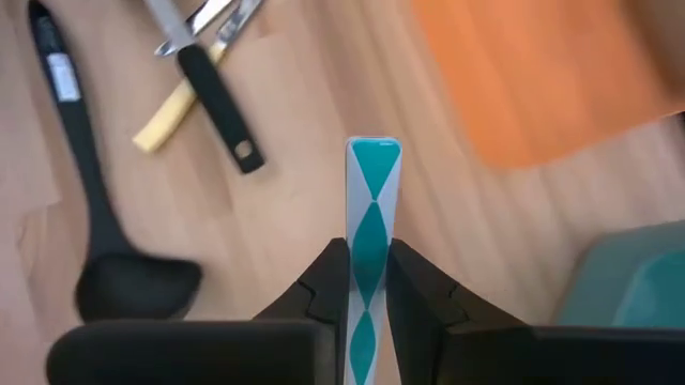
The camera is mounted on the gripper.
In this photo, the way the teal-and-white diamond-patterned handle near (375, 153) must go, left or right, to reach the black utensil handle near (196, 64) is left.
Considering only the image's vertical axis, the way the teal-and-white diamond-patterned handle near (375, 153) lies from the black utensil handle near (196, 64) is down.
Distance to the camera of the teal-and-white diamond-patterned handle near (375, 153), compared with the black utensil handle near (196, 64): closer.
